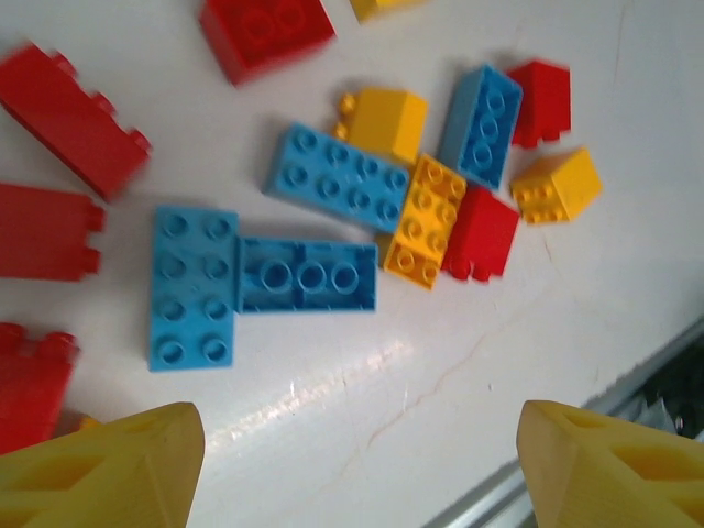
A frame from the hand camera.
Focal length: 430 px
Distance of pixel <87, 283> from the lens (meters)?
Approx. 0.168 m.
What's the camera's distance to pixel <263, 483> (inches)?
Approx. 7.9 in.
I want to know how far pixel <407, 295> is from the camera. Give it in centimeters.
Approx. 23.8 cm.
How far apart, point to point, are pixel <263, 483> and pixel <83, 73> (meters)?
Approx. 0.191 m.
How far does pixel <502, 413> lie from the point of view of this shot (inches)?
Approx. 10.7 in.
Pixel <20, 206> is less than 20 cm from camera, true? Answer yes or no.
Yes.
